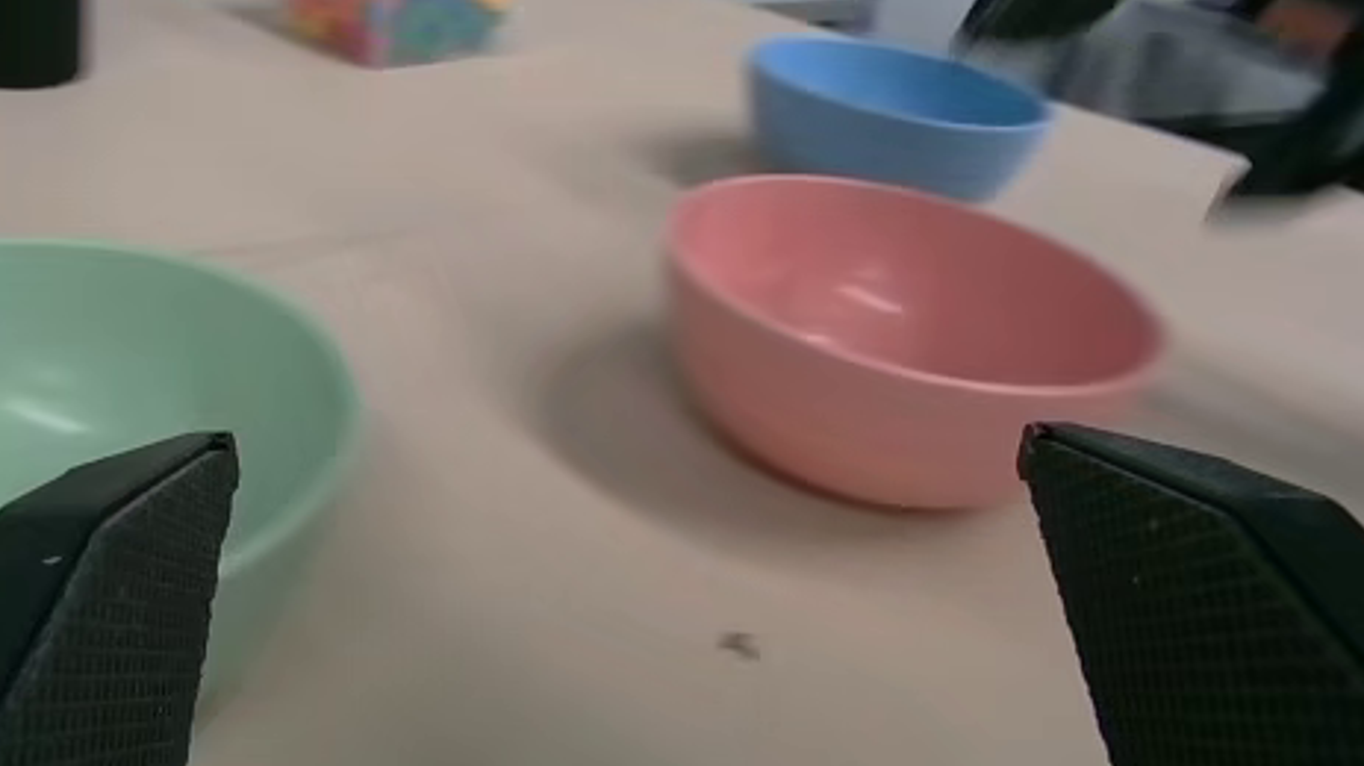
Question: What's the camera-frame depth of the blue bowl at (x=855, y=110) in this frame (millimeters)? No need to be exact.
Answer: 447 millimeters

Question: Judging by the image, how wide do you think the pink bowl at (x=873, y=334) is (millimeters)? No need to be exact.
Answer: 113 millimeters

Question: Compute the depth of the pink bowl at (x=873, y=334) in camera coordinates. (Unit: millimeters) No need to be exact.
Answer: 371 millimeters

